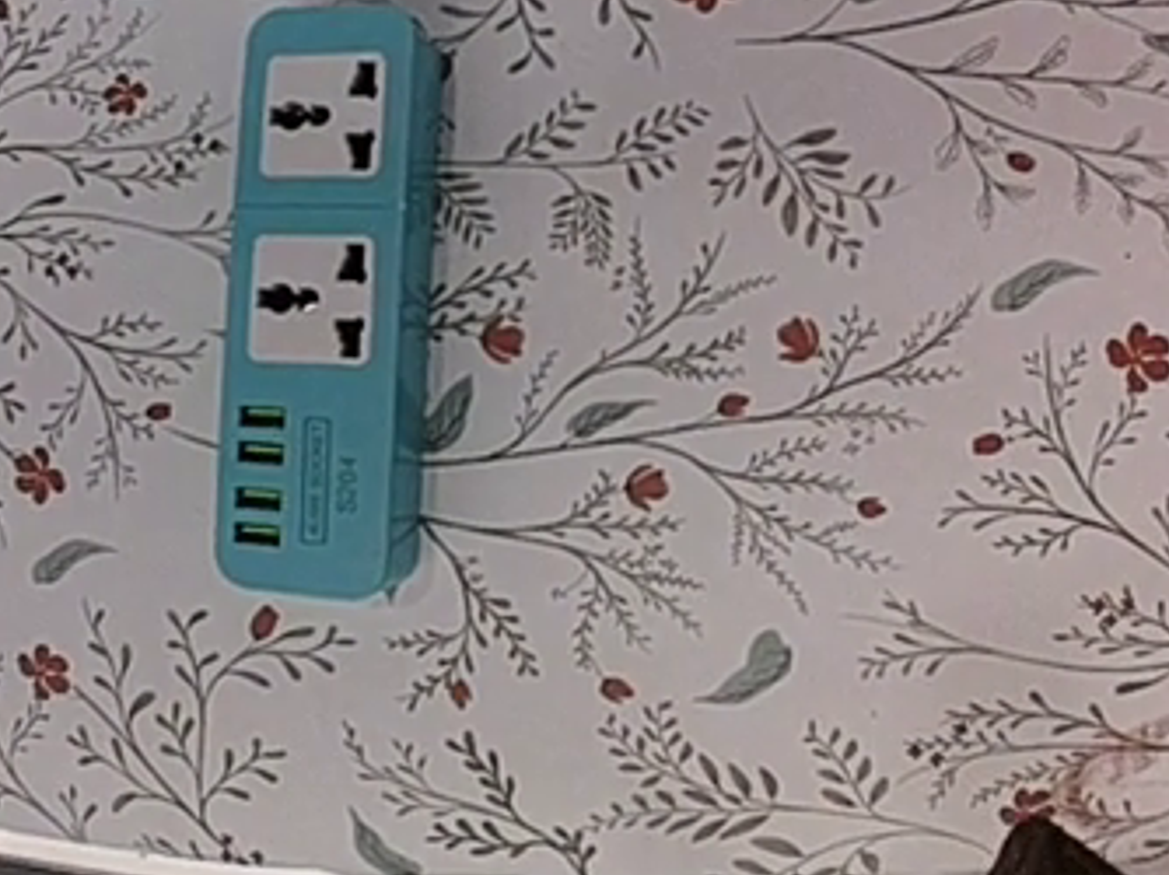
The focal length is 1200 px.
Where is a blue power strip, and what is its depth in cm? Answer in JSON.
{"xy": [320, 498], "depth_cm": 30.7}
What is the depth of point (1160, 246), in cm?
29.3
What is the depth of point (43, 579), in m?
0.356
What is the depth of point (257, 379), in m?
0.314
